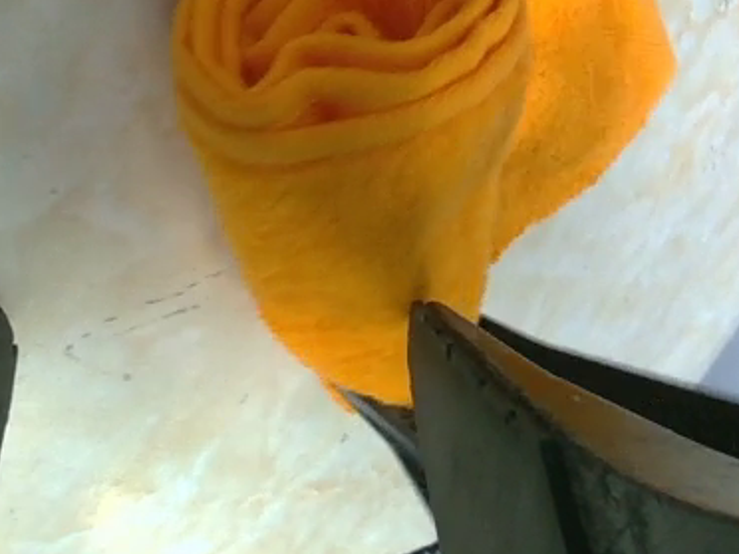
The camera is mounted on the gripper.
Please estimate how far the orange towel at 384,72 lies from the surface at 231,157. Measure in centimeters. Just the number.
2.8
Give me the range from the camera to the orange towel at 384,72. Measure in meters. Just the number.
0.133
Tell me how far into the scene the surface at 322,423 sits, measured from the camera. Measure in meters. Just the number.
0.270
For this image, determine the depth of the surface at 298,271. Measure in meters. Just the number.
0.154
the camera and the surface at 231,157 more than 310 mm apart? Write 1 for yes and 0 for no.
0
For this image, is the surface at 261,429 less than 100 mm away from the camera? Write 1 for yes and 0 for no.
0
